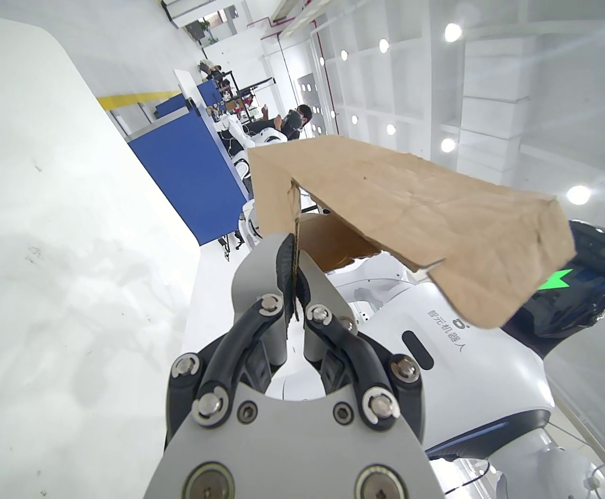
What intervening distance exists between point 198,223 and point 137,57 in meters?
2.984

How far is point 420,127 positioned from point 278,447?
20.653 feet

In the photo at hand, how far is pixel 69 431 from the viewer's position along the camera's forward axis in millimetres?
210

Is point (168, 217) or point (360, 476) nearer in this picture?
point (360, 476)

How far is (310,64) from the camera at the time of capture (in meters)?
6.140

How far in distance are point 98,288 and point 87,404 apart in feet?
0.511

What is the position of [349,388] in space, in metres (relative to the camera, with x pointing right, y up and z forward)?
(0.016, -0.039, 0.066)

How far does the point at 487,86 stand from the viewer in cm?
392.1

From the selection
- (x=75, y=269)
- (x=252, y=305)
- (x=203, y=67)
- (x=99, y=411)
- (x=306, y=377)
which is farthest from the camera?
(x=203, y=67)

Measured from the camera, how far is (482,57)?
3774 millimetres

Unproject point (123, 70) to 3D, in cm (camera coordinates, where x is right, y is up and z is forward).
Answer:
(-176.8, 191.0, 215.0)

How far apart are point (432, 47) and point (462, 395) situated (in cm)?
600.8

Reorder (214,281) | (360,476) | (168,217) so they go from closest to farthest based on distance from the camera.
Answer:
(360,476), (168,217), (214,281)

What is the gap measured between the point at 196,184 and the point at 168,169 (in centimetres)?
14.0

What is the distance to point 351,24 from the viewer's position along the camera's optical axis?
5.101 m

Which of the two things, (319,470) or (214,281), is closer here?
(319,470)

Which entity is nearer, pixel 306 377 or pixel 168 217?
pixel 306 377

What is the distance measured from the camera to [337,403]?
0.202ft

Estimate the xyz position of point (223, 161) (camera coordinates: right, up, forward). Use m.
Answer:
(-0.340, 0.450, 1.079)

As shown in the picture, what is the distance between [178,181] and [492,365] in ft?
4.200

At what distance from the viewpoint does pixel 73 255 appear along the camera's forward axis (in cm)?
29.9

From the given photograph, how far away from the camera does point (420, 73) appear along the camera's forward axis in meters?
4.368

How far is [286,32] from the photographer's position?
5.605 metres
